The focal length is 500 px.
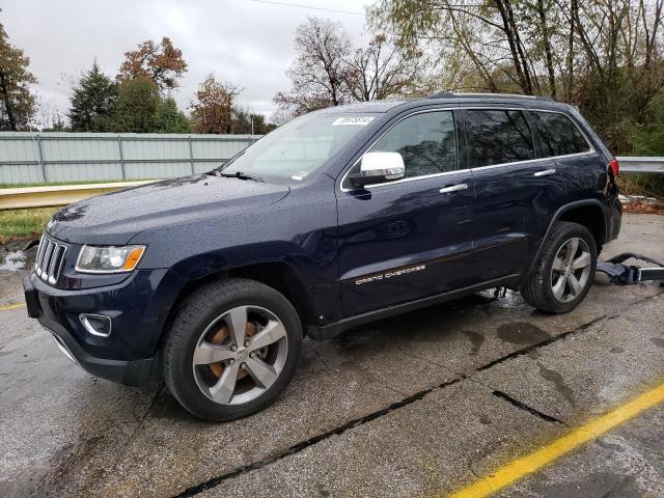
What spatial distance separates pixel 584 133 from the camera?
4.40 meters

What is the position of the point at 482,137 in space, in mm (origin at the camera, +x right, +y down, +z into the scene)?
(1123, -829, 3711)

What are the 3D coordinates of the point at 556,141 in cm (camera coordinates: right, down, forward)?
(188, -90, 418)

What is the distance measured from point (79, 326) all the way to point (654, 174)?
11.3 metres

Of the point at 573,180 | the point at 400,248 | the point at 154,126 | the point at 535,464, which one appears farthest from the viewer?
the point at 154,126

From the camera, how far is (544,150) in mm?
4051

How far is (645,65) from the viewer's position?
43.9 ft

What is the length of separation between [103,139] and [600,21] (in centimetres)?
1902

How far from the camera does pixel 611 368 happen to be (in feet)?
10.9

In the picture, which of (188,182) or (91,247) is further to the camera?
(188,182)

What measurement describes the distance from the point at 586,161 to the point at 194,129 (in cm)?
4505

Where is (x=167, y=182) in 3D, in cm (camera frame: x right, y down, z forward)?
(-118, -48, 357)

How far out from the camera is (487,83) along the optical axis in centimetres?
1540

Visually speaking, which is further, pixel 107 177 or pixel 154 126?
pixel 154 126

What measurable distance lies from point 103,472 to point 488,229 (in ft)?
9.24

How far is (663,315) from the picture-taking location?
13.9 ft

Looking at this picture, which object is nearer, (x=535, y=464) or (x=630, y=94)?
(x=535, y=464)

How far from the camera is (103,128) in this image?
39406 mm

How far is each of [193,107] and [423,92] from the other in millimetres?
37059

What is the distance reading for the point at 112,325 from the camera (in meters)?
2.43

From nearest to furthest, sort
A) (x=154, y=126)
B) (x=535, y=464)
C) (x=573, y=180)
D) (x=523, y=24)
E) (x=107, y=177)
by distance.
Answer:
(x=535, y=464), (x=573, y=180), (x=523, y=24), (x=107, y=177), (x=154, y=126)

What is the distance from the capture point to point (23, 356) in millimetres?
3748

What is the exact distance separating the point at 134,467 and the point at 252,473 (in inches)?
23.5
